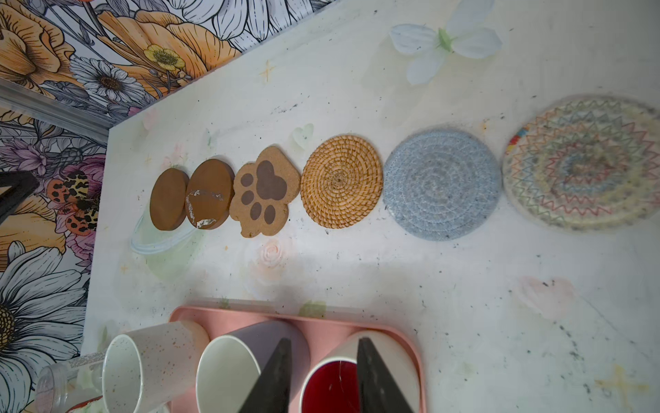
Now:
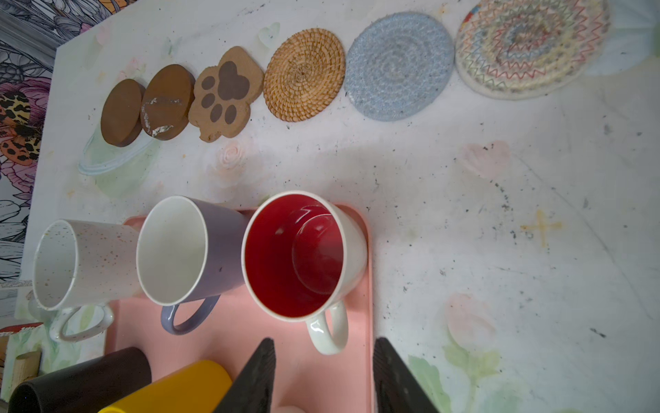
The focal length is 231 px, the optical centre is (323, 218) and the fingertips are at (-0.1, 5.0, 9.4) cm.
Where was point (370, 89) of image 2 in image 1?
[411, 206]
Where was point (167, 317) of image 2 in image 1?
out of view
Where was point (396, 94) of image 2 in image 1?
[439, 215]
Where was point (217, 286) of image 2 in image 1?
out of view
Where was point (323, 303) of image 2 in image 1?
out of view
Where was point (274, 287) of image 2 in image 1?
out of view
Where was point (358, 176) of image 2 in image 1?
[403, 294]
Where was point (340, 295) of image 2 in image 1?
out of view
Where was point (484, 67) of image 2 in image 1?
[538, 198]
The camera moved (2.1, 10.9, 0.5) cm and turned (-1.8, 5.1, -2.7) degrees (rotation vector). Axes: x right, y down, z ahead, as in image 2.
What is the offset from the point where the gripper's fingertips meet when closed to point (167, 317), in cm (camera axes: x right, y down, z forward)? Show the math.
Same point in image 1: out of view, so can't triangulate
Depth by eye ≈ 20.7 cm
Right of the camera ≈ -13.9 cm
Down from the camera ≈ 8.2 cm
Offset = (right, down, depth) - fingertips = (-13.9, 8.2, 20.7) - (-0.1, 5.0, 9.4) = (-13.8, 3.2, 11.3) cm
Between the fingers? no
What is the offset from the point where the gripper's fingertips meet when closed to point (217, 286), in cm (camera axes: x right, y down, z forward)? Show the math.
Same point in image 1: out of view, so can't triangulate
Depth by eye ≈ 20.1 cm
Right of the camera ≈ -9.2 cm
Down from the camera ≈ 5.5 cm
Offset = (right, down, depth) - fingertips = (-9.2, 5.5, 20.1) - (-0.1, 5.0, 9.4) = (-9.1, 0.5, 10.7) cm
Between the fingers? no
